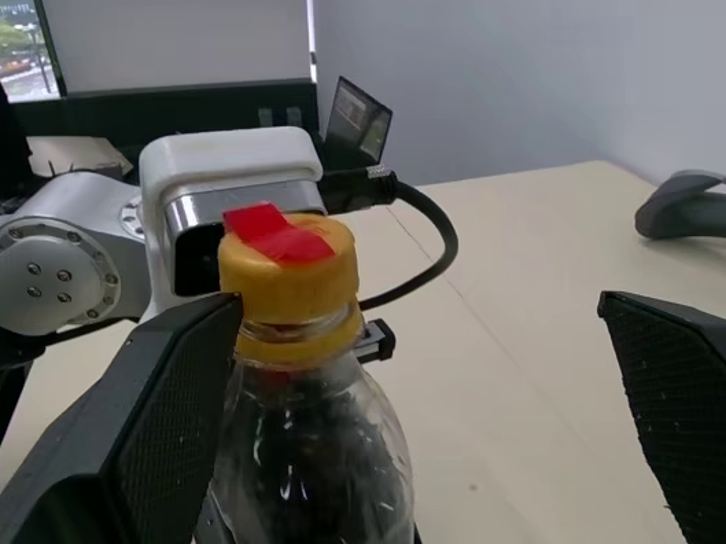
### Determine the distance from point column 277, row 289 to point column 268, row 149. Report lengths in millimetres.
Approximately 52 mm.

### Depth estimate for point column 350, row 368, please. Report lengths in millimetres.
Approximately 127 mm.

### Point column 268, row 149: more than 200 mm from the lens or not?
No.

### distance camera point column 566, row 445
Report lengths in millimetres.
Approximately 361 mm.

### Work out how much farther point column 277, row 289 lies from the camera than point column 139, row 438 does. Report lengths in millimetres.
Approximately 41 mm.

